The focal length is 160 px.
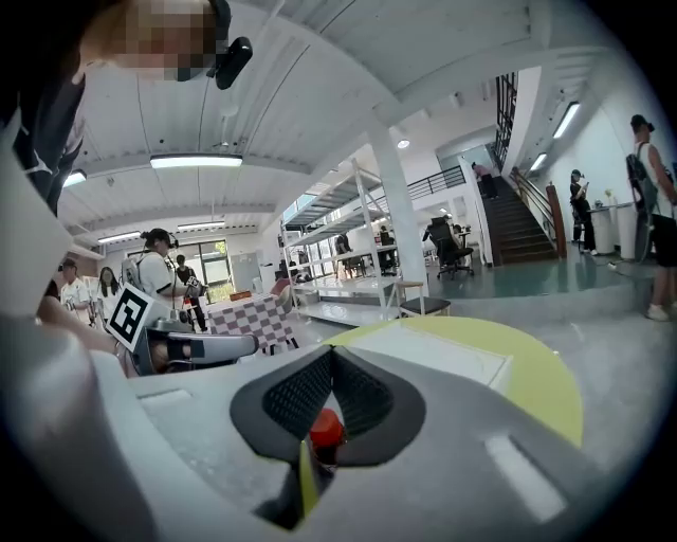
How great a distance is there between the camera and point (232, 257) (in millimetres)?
4469

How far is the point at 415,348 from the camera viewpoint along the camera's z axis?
0.802ft

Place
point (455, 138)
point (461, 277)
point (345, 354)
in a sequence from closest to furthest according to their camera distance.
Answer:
point (345, 354), point (461, 277), point (455, 138)

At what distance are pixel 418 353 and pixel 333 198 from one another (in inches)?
87.33

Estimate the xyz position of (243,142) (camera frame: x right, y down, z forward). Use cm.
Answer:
(-129.3, -176.1, 174.7)

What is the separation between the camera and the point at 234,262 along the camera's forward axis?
14.749 feet

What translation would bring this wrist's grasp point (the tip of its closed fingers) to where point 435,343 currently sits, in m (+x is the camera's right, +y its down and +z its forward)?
(0.183, 0.082, 0.133)

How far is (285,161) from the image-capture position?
2452mm

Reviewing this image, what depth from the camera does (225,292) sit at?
4.560m

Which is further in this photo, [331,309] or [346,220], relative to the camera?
[331,309]

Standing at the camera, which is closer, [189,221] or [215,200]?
[215,200]

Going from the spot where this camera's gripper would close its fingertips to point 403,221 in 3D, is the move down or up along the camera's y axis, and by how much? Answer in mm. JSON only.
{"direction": "up", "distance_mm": 565}

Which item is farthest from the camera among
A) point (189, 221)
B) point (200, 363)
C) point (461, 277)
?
point (189, 221)

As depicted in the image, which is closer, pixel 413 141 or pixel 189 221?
pixel 189 221

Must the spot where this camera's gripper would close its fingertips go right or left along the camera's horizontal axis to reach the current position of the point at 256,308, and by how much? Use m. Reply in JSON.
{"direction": "left", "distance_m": 0.667}

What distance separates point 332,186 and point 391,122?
123.2 cm

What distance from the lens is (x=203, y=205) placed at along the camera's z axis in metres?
3.008

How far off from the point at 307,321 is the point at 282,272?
2.753 meters

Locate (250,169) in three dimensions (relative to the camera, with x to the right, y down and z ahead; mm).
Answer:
(-1514, -1725, 2408)

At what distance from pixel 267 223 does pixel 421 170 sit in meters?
6.624

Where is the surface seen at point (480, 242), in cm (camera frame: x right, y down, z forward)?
(305.1, -49.8, 266.4)

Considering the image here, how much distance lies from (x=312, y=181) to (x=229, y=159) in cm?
162.9

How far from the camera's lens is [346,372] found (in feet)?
0.314

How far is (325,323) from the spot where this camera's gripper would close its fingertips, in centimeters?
263.4

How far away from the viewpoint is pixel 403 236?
1.729m

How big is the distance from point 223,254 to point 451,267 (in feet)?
19.803

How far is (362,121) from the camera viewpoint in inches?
69.43
